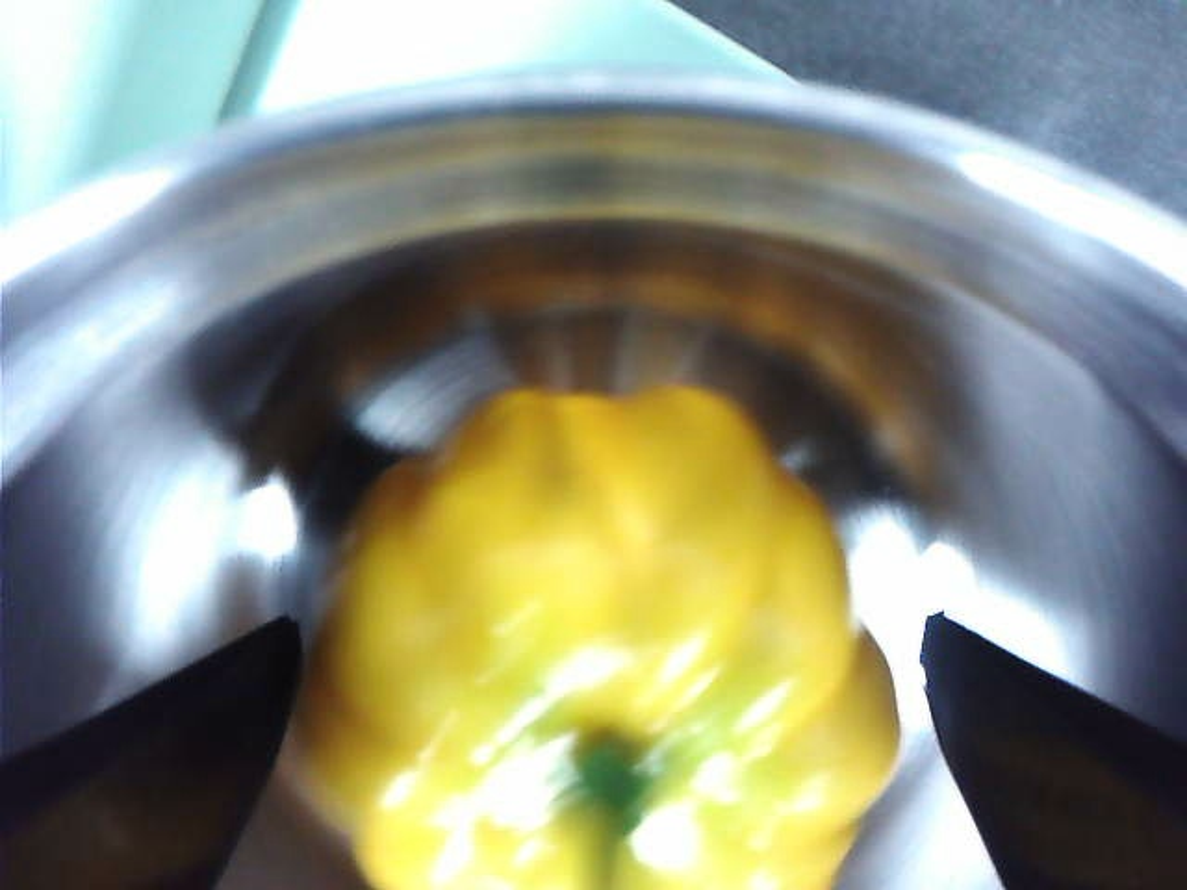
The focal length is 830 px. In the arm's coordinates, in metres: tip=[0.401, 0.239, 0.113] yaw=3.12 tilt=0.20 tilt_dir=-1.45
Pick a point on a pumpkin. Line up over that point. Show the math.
Pumpkin: pixel (603, 696)
Going straight down, the gripper lands at: (615, 643)
Error right in the picture ≈ -0.001 m
Error up in the picture ≈ 0.007 m, ignoring height (the point only appears below the landing spot because of the viewpoint)
Picture right, in the arm's axes = (cos(yaw), sin(yaw)) = (cos(3.12), sin(3.12)) = (-1.000, 0.022)
Picture up, in the arm's axes = (-sin(yaw), cos(yaw)) = (-0.022, -1.000)
Move = error right · picture right + error up · picture up = -0.001 · (-1.000, 0.022) + 0.007 · (-0.022, -1.000) = (0.001, -0.007) m
New position = tip + move = (0.401, 0.239) + (0.001, -0.007) = (0.402, 0.232) m
Distance to move = √(0.001² + (-0.007)²) = 0.007 m
Lined up before moving (within 0.02 m)? 0.007 < 0.02, so yes
